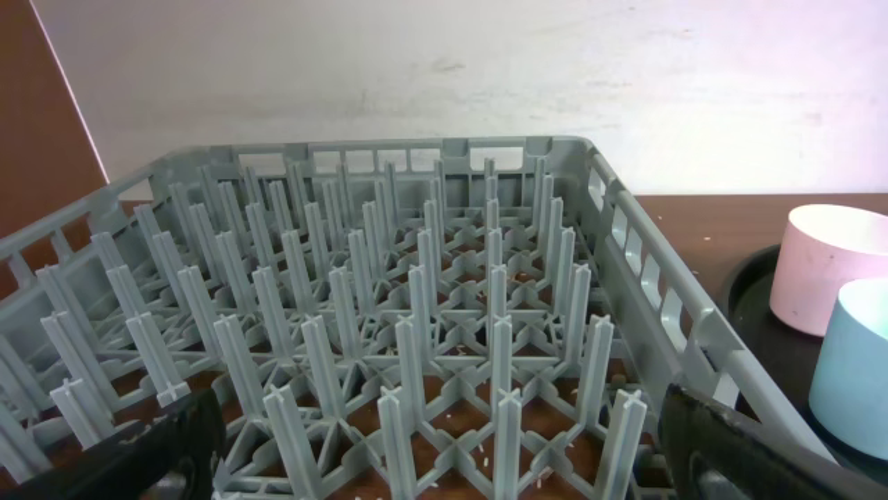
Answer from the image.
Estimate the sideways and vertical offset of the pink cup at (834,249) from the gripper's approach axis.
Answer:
27.1 centimetres right, 6.3 centimetres down
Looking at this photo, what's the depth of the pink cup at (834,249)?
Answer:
30.9 centimetres
